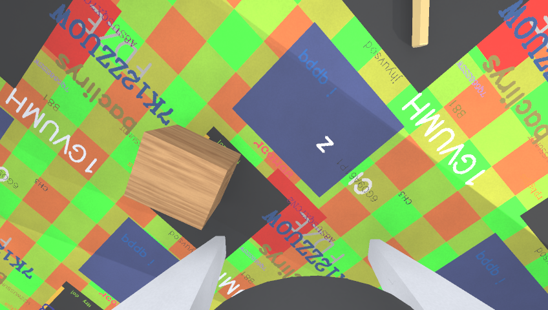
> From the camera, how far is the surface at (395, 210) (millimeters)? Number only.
131
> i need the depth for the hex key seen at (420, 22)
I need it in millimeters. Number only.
102
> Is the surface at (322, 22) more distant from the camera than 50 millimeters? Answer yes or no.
yes
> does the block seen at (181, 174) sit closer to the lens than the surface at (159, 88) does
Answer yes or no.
yes
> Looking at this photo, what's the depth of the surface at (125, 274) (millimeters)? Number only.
153
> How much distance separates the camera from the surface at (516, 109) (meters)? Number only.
0.114
